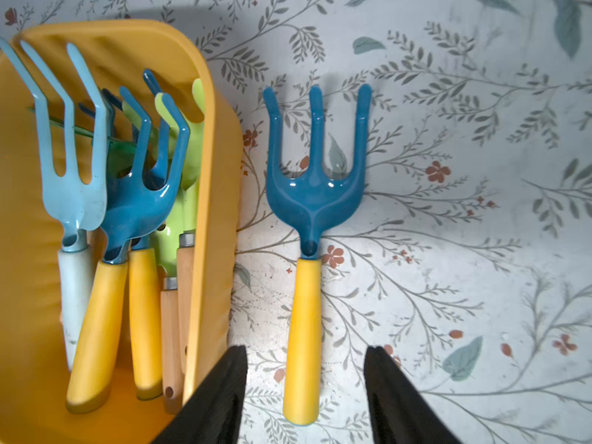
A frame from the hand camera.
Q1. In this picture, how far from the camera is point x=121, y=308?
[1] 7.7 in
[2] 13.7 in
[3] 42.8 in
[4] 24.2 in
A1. [1]

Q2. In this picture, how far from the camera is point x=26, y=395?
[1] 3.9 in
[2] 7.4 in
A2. [2]

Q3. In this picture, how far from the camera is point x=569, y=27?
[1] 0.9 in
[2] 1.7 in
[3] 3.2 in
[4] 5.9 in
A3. [4]

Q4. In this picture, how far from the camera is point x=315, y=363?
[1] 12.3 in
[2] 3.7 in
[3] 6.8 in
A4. [3]

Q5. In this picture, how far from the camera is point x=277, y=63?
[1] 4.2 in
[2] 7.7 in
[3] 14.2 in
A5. [2]

